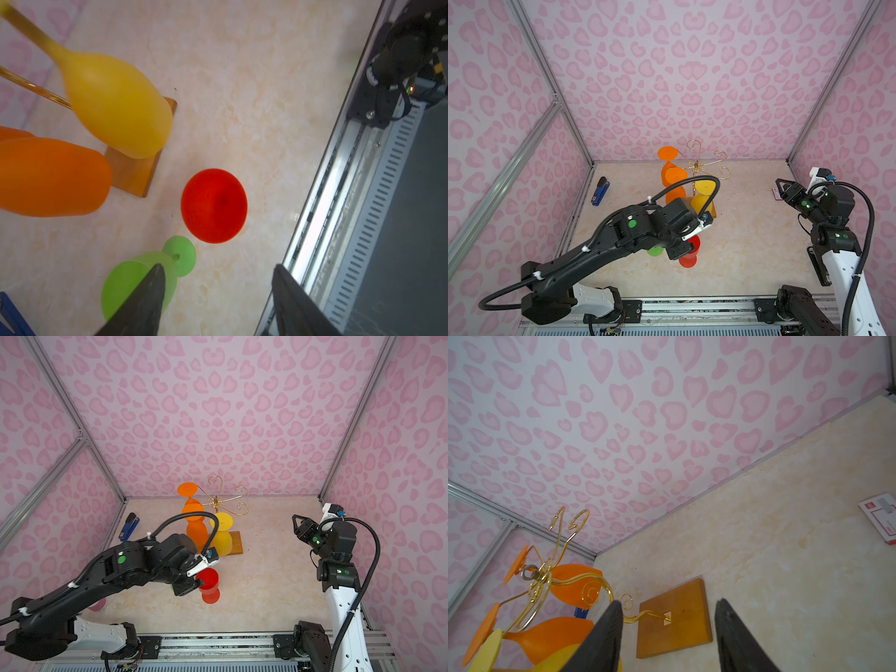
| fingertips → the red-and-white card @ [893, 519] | 389 mm |
